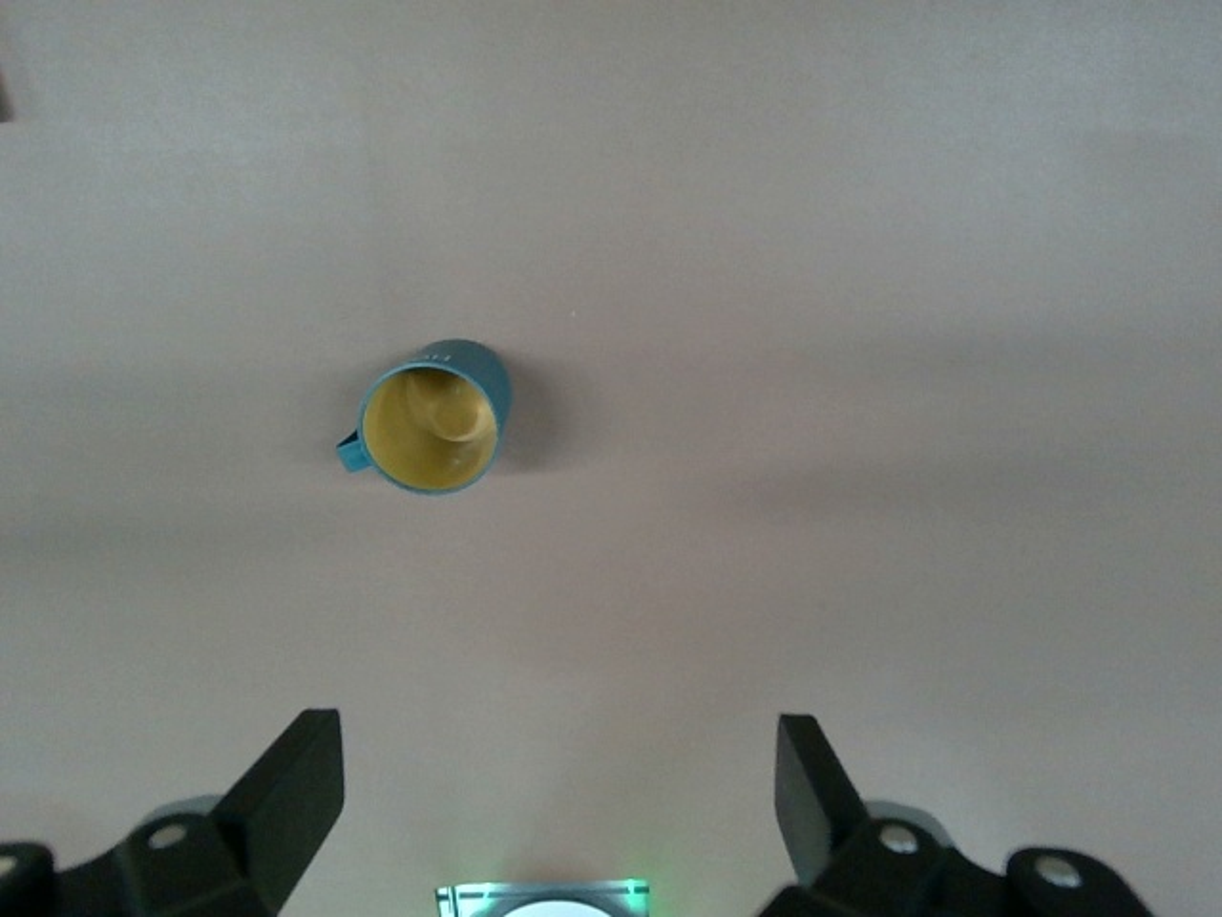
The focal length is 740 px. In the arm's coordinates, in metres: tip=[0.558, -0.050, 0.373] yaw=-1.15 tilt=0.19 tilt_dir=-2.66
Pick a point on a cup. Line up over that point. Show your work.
Cup: pixel (430, 421)
Spot straight below the gripper: (587, 383)
Error right in the picture ≈ -0.113 m
Error up in the picture ≈ -0.026 m
Picture right, in the arm's axes = (cos(yaw), sin(yaw)) = (cos(-1.15), sin(-1.15)) = (0.408, -0.913)
Picture up, in the arm's axes = (-sin(yaw), cos(yaw)) = (0.913, 0.408)
Move = error right · picture right + error up · picture up = -0.113 · (0.408, -0.913) + (-0.026) · (0.913, 0.408) = (-0.070, 0.093) m
Goal = tip + move = (0.558, -0.050) + (-0.070, 0.093) = (0.488, 0.043) m
Length of the move = √((-0.070)² + 0.093²) = 0.116 m
Lined up before moving (within 0.02 m)? 0.116 ≥ 0.02, so no
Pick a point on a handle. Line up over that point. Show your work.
Handle: pixel (354, 459)
Spot straight below the gripper: (587, 383)
Error right in the picture ≈ -0.144 m
Error up in the picture ≈ -0.028 m
Picture right, in the arm's axes = (cos(yaw), sin(yaw)) = (cos(-1.15), sin(-1.15)) = (0.408, -0.913)
Picture up, in the arm's axes = (-sin(yaw), cos(yaw)) = (0.913, 0.408)
Move = error right · picture right + error up · picture up = -0.144 · (0.408, -0.913) + (-0.028) · (0.913, 0.408) = (-0.084, 0.120) m
Goal = tip + move = (0.558, -0.050) + (-0.084, 0.120) = (0.474, 0.070) m
Length of the move = √((-0.084)² + 0.120²) = 0.146 m
Lined up before moving (within 0.02 m)? 0.146 ≥ 0.02, so no
